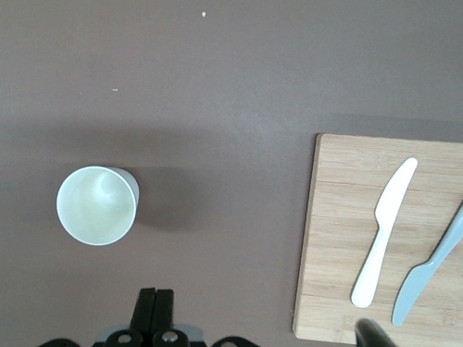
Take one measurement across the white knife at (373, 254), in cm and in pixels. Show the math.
Actual span: about 16.8 cm
Edges: (357, 306), (404, 161)
Span in pixels = sqrt((404 - 357)^2 + (306 - 161)^2) = 152 px
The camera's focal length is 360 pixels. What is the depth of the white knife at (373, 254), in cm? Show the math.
Depth = focal length * actual span / span in pixels = 360 * 16.8 / 152 = 39.8 cm
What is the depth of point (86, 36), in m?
0.394
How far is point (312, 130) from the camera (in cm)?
39.1
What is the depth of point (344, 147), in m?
0.378
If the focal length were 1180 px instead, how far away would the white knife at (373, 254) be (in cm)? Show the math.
Depth = focal length * actual span / span in pixels = 1180 * 16.8 / 152 = 130.4 cm
